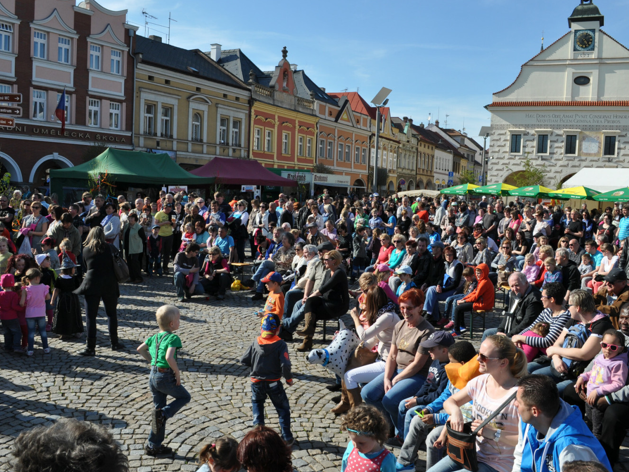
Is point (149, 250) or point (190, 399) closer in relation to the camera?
point (190, 399)

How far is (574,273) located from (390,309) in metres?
4.27

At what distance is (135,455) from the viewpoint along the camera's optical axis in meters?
4.78

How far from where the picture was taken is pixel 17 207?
46.7 feet

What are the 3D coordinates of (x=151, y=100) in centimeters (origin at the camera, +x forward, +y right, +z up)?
(3091, -920, 761)

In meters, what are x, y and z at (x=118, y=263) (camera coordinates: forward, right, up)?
(7.73, -2.76, -0.39)

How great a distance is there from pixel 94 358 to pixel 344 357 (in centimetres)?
356

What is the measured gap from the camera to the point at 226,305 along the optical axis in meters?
11.1

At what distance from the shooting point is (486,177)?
43.8 metres

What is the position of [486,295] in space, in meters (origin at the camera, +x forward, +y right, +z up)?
(8.90, 2.81, -0.97)

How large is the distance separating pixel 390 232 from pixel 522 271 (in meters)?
6.00

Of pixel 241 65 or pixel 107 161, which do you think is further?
pixel 241 65

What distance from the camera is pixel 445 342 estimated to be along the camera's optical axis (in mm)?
4926

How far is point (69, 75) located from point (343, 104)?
27703mm

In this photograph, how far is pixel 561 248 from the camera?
953cm

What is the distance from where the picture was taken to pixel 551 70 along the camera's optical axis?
4124 centimetres

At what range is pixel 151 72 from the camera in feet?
100

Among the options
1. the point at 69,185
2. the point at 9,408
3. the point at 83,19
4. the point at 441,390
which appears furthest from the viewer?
the point at 83,19

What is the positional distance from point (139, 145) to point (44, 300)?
24302 millimetres

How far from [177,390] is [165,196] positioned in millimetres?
11910

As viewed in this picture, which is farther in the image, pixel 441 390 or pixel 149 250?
pixel 149 250

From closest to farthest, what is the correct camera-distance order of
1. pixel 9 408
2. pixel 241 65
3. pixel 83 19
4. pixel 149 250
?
pixel 9 408 < pixel 149 250 < pixel 83 19 < pixel 241 65

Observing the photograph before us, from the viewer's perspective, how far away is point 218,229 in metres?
12.8
